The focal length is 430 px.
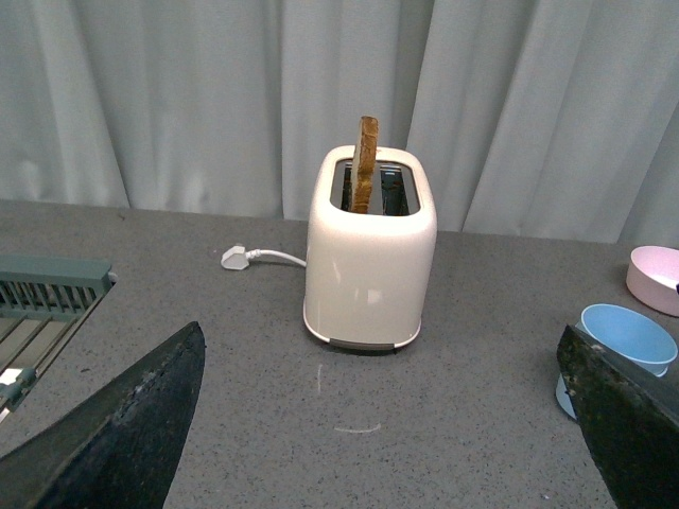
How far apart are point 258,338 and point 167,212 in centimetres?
37.0

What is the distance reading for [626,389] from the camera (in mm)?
77

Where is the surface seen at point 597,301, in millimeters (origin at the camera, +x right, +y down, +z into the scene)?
(360, 57, 585)

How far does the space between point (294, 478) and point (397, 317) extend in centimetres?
18.4

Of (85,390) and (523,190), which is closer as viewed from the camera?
(85,390)

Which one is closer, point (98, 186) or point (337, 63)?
point (337, 63)

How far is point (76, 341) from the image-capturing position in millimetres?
476

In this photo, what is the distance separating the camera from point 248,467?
364mm

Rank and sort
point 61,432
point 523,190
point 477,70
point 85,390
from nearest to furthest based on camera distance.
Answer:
point 61,432, point 85,390, point 477,70, point 523,190

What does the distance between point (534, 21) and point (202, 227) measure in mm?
560

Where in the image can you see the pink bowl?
[653,278]

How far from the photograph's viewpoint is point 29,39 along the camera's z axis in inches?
23.86

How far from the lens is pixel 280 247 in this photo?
655 mm

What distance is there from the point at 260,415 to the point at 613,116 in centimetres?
62.1

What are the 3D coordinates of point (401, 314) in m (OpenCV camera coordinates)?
(0.066, 0.057, 0.448)

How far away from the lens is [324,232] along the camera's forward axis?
40.3cm

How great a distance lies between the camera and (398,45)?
0.577m

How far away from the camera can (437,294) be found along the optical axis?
57.8 centimetres
